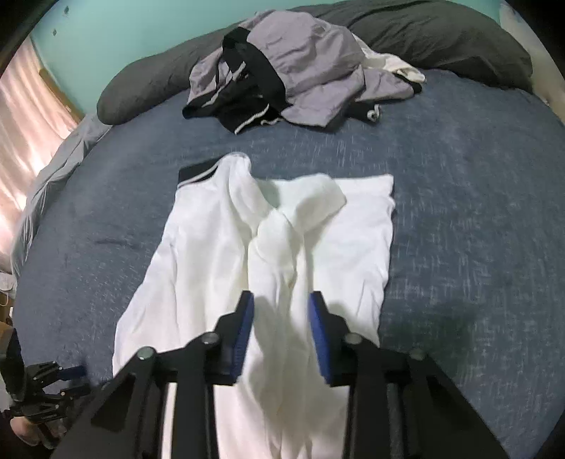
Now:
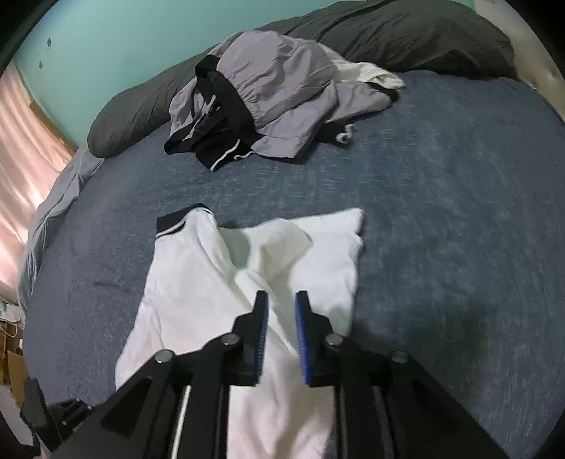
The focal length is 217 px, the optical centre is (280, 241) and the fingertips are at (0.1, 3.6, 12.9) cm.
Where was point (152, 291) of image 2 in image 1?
[172, 238]
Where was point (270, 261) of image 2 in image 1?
[308, 213]
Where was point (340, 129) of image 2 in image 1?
[369, 108]
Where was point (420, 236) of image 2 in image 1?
[445, 208]
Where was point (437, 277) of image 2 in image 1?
[460, 245]
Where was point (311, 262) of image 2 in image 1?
[345, 220]
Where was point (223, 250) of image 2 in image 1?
[255, 200]
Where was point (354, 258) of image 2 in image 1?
[389, 218]
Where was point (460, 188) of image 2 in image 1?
[477, 176]
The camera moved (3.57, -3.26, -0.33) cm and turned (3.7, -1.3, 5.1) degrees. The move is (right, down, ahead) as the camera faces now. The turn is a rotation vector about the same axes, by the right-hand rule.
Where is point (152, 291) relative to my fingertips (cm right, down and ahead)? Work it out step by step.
Match in image 1: (172, 238)
Lens distortion: too large to triangulate
Depth by eye ≈ 21.6 cm
Right of the camera ≈ -14.9 cm
Down from the camera ≈ 5.8 cm
From the fingertips = (right, down, depth) − fingertips = (-14.9, 5.8, 21.6) − (0.1, 3.6, 12.9) = (-15.0, 2.2, 8.7) cm
If I closed now, would that point be between the fingertips? no
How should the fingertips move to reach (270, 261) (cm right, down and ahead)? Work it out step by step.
Match in image 1: (308, 213)
Lens distortion: small
With the camera's turn undone = (308, 213) rotated by (-3.7, 1.3, -5.1) degrees = (311, 224)
Parallax in x = 311 − 270 = 41 px
Pixels from centre = 311 − 280 = 31 px
Depth = (focal length × move right − pixels from centre × move ahead) / parallax = (217 × 3.57 − 31 × (-0.33)) / 41 = (774.69 − (-10.23)) / 41 = 784.92 / 41 = 19.1 cm
Right of the camera = (x − centre x) × depth / focal length = (270 − 280) × 19.1 / 217 = -0.9 cm
Down from the camera = (y − centre y) × depth / focal length = (261 − 241) × 19.1 / 217 = 1.8 cm
From the fingertips = (right, down, depth) − fingertips = (-0.9, 1.8, 19.1) − (0.1, 3.6, 12.9) = (-1.0, -1.8, 6.2) cm
If I closed now, would that point be between the fingertips? no
